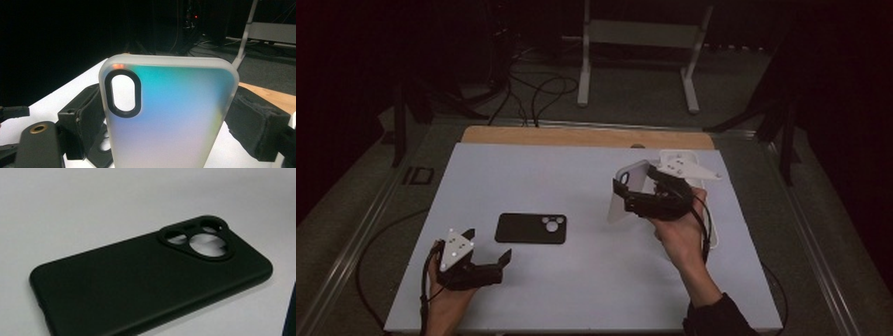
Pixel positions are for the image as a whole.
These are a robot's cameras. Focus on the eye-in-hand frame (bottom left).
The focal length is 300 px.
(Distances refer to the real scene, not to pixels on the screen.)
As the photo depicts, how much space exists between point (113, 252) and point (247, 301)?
0.322ft

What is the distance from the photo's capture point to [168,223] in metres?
0.270

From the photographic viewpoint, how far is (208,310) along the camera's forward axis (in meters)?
0.197

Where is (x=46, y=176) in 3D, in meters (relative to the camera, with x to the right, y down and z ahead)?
(-0.109, -0.081, 0.314)

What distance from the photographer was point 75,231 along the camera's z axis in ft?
0.808

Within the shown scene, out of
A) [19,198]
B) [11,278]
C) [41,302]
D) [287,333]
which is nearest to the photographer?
[287,333]

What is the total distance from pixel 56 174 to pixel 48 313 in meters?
0.200

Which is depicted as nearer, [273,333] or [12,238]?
[273,333]

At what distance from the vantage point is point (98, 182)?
0.315 m

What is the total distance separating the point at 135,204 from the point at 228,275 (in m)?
0.120

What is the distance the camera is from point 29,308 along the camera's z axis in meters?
0.180

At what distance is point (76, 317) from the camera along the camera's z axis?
0.168m

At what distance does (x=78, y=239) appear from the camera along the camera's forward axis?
238 mm

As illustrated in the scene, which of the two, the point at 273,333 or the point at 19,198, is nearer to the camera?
the point at 273,333

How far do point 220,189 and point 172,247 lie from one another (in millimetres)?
133

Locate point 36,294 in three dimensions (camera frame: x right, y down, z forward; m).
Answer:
(-0.072, 0.027, 0.182)

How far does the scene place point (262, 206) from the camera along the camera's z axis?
30.8cm
